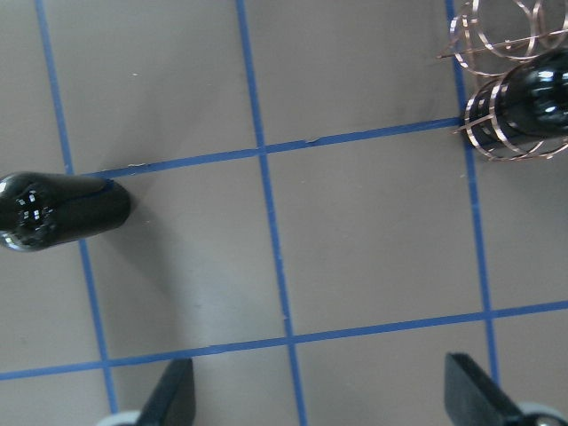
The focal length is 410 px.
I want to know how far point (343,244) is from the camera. 0.504 metres.
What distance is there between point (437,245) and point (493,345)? 0.145 metres.
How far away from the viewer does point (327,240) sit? 0.505 metres.
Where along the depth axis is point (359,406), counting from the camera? 0.519 metres.
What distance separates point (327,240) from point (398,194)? 0.103 metres.
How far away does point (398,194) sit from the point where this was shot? 0.497 metres.
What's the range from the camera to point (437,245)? 0.500 metres.
